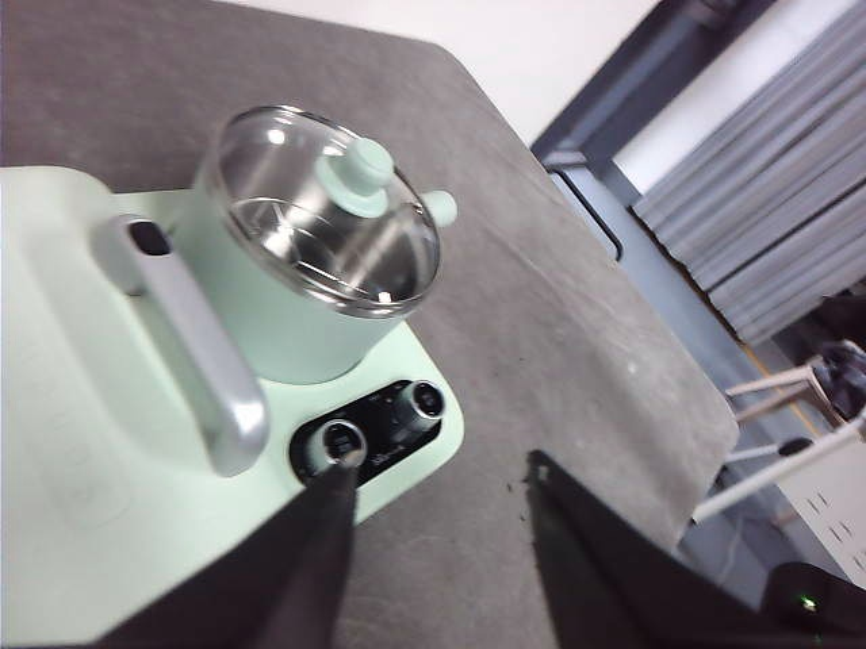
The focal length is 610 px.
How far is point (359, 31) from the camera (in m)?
0.880
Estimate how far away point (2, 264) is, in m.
0.297
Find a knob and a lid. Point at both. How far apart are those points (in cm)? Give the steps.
Knob: pixel (338, 442), depth ≈ 37.1 cm
Lid: pixel (322, 210), depth ≈ 36.8 cm
Gap across the image ≈ 14.0 cm
Depth gap = 37.1 - 36.8 = 0.3 cm
Straight-line distance = √(gap across the image² + depth gap²) = √(14.0² + 0.3²) = 14.0 cm
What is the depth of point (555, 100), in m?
1.455
